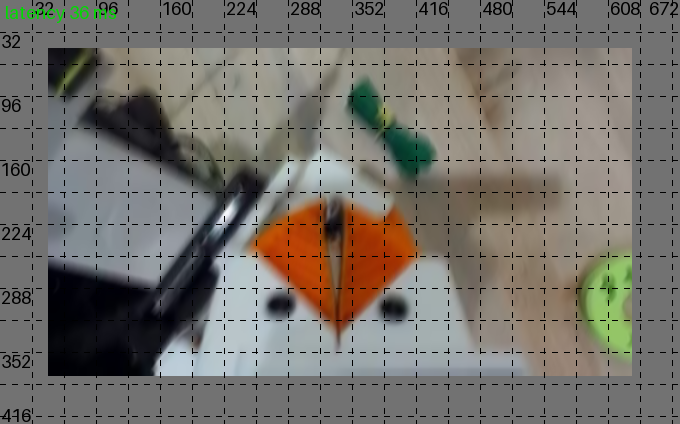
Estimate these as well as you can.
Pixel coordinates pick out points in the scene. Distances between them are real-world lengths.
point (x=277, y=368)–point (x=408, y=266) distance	2.7 in
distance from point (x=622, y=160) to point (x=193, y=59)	16.2 in
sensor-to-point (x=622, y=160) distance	14.1 in
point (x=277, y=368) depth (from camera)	4.3 in
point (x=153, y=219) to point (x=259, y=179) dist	2.2 in
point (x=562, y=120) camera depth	14.3 in
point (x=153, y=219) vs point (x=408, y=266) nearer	point (x=408, y=266)
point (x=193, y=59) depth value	16.4 in
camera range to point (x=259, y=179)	8.6 in
